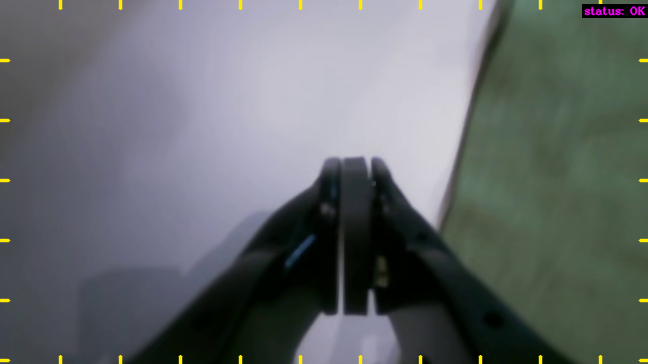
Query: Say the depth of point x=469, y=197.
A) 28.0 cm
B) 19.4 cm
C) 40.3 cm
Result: B) 19.4 cm
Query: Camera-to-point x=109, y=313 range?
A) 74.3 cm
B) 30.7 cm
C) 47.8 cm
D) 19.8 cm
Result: D) 19.8 cm
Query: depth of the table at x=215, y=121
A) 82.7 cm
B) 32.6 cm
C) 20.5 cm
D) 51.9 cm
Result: C) 20.5 cm
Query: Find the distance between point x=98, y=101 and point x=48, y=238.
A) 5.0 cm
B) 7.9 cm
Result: B) 7.9 cm
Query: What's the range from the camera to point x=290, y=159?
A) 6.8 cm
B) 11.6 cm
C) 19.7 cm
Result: C) 19.7 cm
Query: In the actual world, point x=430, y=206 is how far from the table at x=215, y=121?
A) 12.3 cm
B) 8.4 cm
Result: A) 12.3 cm
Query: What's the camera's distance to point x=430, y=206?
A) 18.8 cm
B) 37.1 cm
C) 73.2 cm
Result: A) 18.8 cm
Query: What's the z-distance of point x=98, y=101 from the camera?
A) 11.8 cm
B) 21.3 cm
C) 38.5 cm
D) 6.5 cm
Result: B) 21.3 cm
